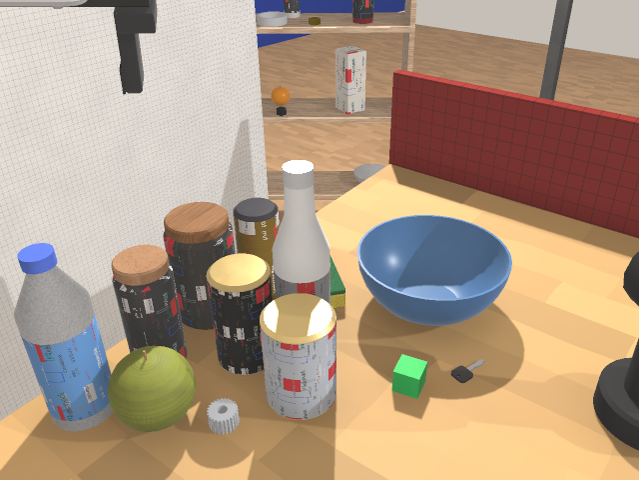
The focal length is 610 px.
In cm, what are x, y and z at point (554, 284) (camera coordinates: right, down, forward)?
(30.8, 5.8, 80.3)

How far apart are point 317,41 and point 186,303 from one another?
14.940ft

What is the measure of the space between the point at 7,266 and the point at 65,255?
0.315ft

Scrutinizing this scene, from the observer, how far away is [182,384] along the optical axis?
1.925 feet

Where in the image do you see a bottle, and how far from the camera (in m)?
(62,341), 0.554 m

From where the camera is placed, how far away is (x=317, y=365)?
581mm

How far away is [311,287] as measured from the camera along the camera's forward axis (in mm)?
627

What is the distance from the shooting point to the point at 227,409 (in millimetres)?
614

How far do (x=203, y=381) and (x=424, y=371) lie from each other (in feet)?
0.78

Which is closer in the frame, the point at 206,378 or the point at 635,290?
the point at 635,290

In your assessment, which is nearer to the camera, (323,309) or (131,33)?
(131,33)

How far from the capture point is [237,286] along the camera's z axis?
23.97 inches

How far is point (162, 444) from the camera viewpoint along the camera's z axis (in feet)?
1.96

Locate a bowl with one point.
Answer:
[433,268]

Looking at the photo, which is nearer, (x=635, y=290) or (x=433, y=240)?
(x=635, y=290)

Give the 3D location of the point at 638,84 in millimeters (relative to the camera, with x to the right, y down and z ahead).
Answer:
(2051, -998, 3942)

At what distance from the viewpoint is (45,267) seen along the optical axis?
1.748 ft

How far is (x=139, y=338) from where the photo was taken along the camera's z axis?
25.20 inches

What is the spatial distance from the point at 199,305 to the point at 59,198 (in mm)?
396
